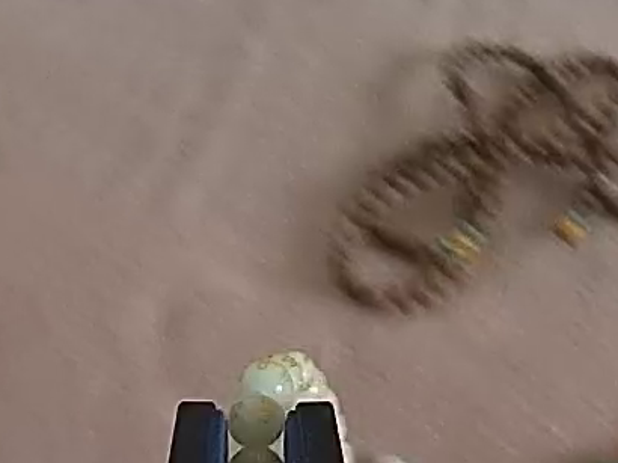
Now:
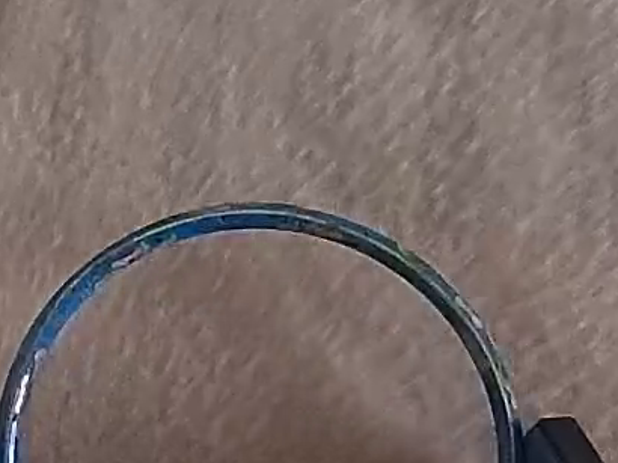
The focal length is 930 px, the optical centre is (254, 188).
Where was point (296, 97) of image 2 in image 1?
out of view
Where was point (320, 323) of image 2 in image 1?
out of view
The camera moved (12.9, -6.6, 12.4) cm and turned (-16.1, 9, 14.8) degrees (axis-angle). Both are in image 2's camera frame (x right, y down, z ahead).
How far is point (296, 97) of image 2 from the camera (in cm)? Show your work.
Match in image 1: out of view, so can't triangulate
Depth ≈ 15.2 cm
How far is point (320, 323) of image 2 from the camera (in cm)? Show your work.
Match in image 1: out of view, so can't triangulate
Depth ≈ 13.8 cm
